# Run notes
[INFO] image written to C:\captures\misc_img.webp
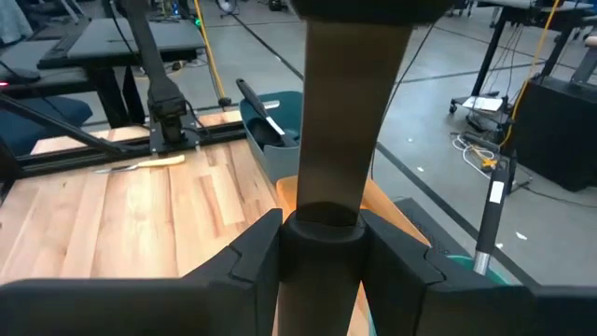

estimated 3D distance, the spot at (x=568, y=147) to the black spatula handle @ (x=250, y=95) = 2.18 meters
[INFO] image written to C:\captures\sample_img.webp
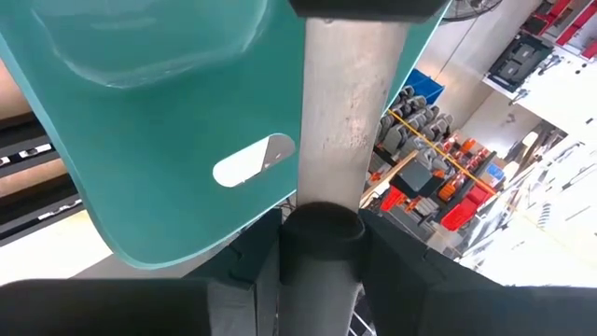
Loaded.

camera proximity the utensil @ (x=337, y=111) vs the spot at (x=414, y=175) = the utensil @ (x=337, y=111)
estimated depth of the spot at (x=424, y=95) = 3.10 meters
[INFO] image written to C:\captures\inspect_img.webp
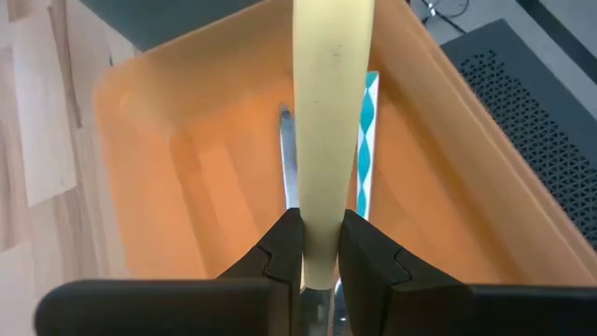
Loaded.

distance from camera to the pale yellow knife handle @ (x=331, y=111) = 0.08 meters
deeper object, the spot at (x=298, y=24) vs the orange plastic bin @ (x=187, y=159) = the orange plastic bin @ (x=187, y=159)
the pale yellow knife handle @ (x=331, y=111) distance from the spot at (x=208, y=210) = 0.16 meters
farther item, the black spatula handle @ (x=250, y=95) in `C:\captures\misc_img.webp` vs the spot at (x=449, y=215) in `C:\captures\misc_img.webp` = the spot at (x=449, y=215) in `C:\captures\misc_img.webp`
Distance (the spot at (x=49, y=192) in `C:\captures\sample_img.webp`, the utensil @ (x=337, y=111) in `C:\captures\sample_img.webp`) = 0.20 meters
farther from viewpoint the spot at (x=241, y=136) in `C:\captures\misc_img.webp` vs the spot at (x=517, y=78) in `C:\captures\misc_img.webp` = the spot at (x=517, y=78) in `C:\captures\misc_img.webp`
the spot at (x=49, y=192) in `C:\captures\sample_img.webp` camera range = 0.19 meters
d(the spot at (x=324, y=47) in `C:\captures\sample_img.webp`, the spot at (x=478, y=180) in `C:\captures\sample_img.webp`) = 2.70 meters
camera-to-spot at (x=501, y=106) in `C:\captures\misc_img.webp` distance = 2.61 meters
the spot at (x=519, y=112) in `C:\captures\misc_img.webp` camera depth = 2.09 meters
